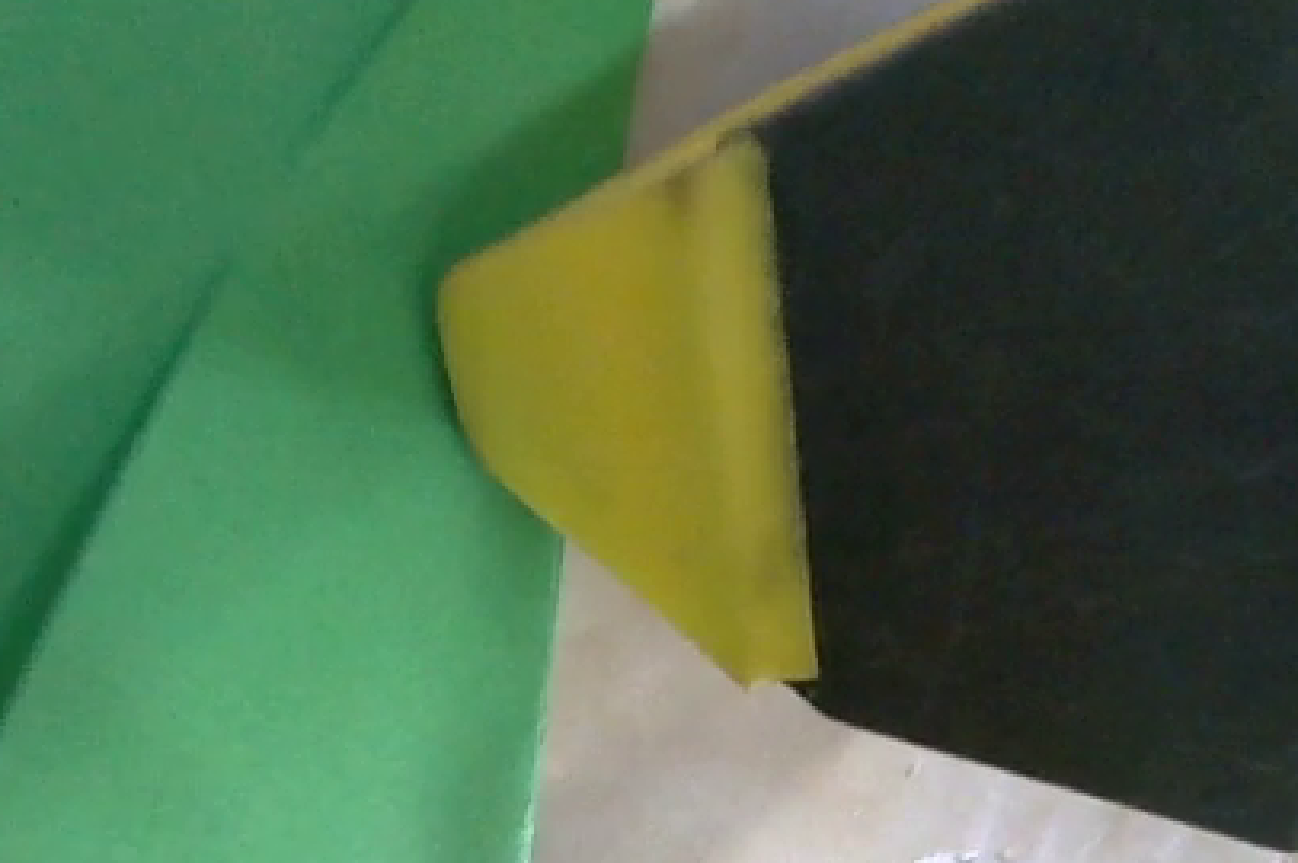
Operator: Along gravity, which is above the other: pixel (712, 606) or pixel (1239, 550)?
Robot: Pixel (1239, 550).
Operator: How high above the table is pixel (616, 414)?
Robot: 0.026 m.
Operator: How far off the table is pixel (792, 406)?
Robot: 0.039 m.
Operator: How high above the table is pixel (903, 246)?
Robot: 0.047 m.
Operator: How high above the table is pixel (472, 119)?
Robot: 0.000 m.
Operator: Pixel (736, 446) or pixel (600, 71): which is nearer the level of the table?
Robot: Pixel (600, 71).
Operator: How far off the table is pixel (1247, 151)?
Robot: 0.062 m.
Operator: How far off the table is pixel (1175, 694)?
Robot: 0.054 m.
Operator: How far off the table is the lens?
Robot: 0.094 m.
